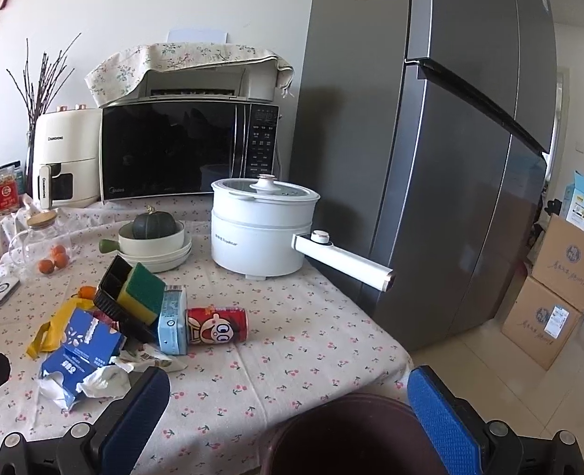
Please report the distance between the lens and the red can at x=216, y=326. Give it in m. Close to 0.361 meters.
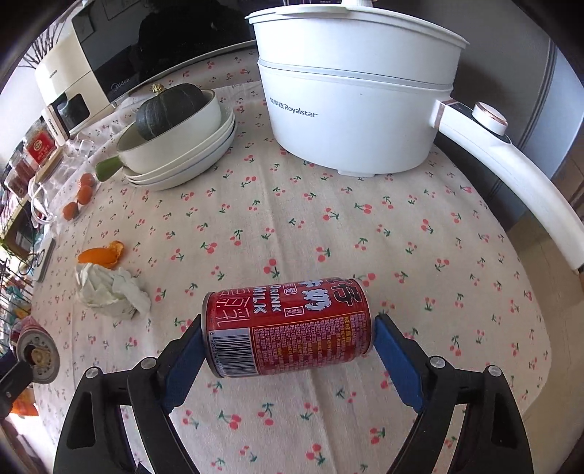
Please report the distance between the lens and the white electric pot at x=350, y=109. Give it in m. Close to 0.154 meters.
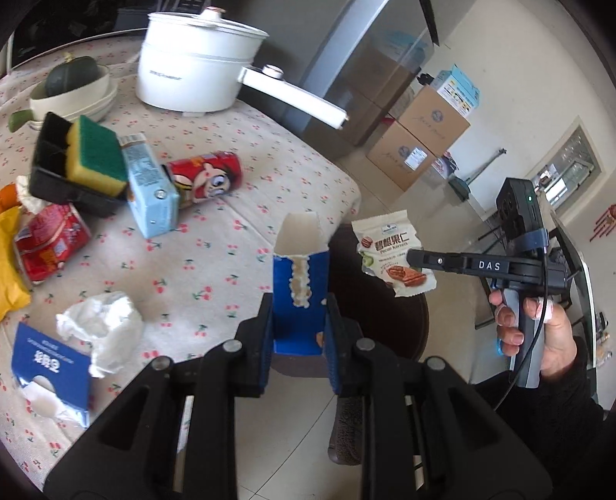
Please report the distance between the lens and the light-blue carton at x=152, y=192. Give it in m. Close to 0.172 meters.
